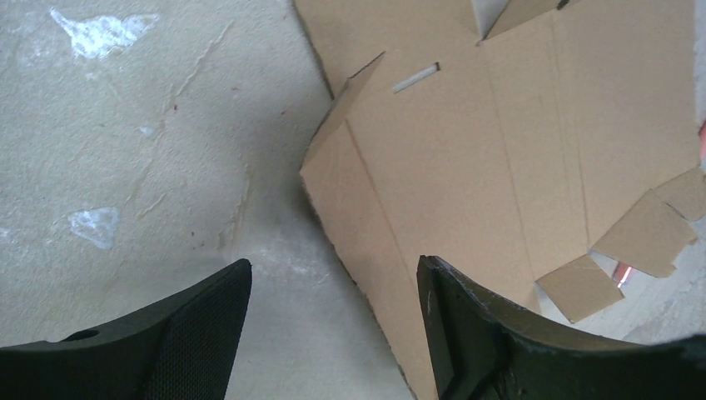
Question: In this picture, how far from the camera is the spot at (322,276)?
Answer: 18.8 cm

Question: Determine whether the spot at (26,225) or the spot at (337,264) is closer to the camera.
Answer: the spot at (26,225)

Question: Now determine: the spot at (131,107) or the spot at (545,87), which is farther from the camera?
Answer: the spot at (545,87)

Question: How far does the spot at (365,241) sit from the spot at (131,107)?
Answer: 12.1 cm

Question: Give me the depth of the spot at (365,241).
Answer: 19.2 cm

